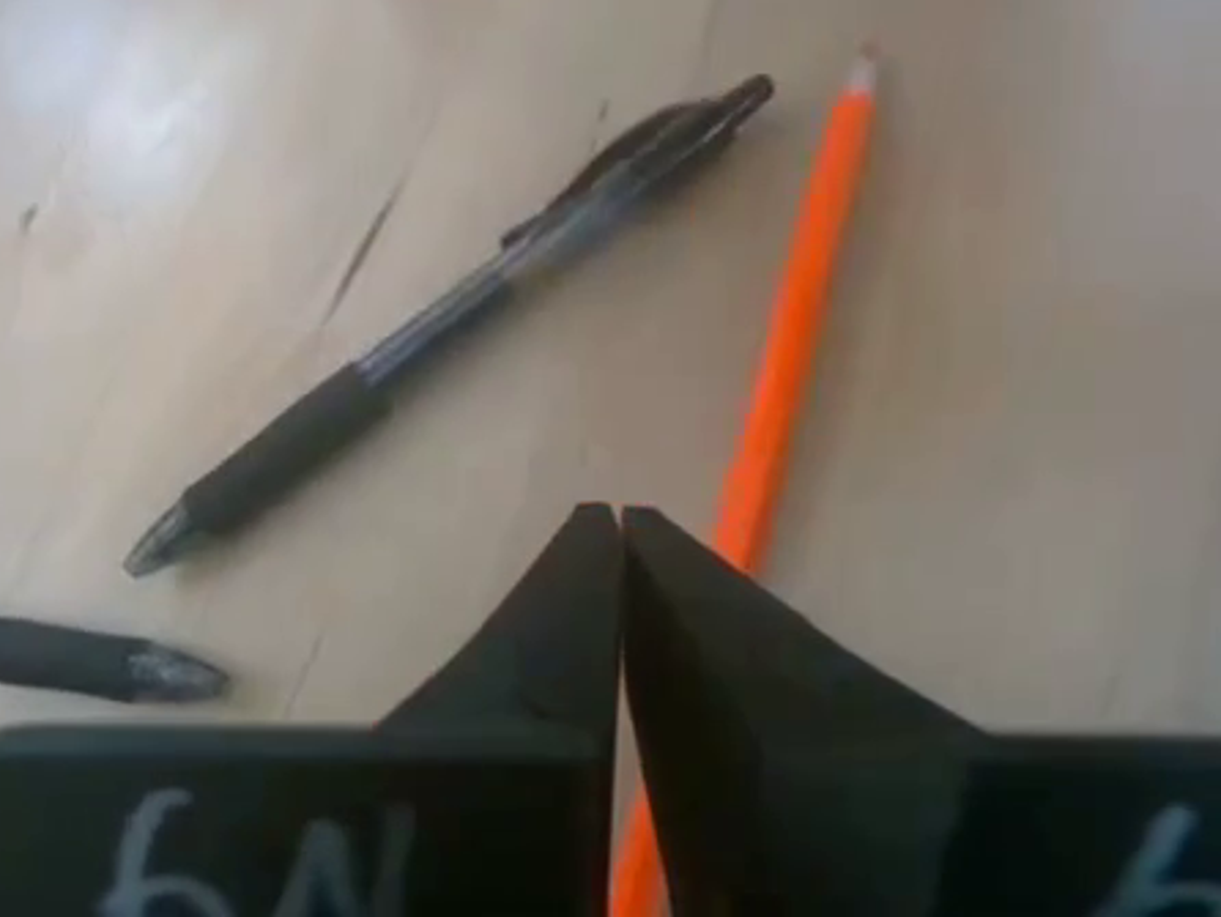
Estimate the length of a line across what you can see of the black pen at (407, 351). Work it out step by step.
Physical span: about 14.5 cm
Edges: (128, 572), (753, 78)
Apparent span = sqrt((753 - 128)^2 + (572 - 78)^2) = 797 px
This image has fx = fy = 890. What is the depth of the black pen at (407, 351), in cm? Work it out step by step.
Distance = focal length * physical span / apparent span = 890 * 14.5 / 797 = 16.2 cm
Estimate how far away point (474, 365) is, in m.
0.159
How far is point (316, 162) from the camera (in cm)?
18.6
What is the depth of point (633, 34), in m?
0.175
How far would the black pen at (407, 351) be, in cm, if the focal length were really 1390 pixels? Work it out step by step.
Distance = focal length * physical span / apparent span = 1390 * 14.5 / 797 = 25.3 cm
